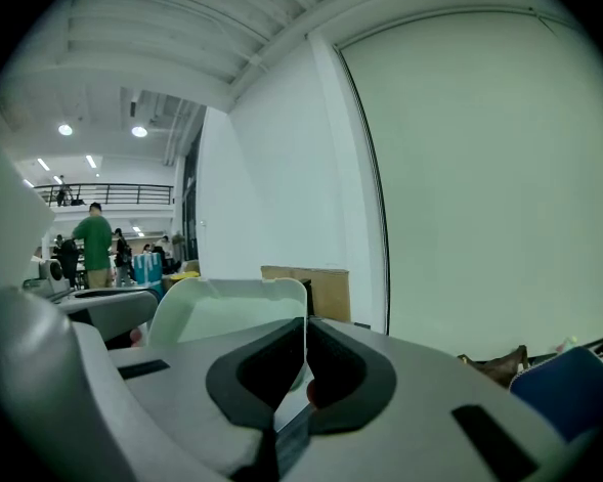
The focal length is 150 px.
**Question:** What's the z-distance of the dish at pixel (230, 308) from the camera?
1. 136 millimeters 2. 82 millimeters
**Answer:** 1.

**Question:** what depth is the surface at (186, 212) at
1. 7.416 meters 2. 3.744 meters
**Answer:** 2.

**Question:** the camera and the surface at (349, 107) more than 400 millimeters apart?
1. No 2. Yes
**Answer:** 2.

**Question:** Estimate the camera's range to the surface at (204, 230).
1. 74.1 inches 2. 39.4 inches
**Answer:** 1.

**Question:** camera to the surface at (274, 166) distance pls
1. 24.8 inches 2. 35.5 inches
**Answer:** 2.

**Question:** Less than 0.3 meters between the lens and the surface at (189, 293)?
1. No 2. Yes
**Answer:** 2.

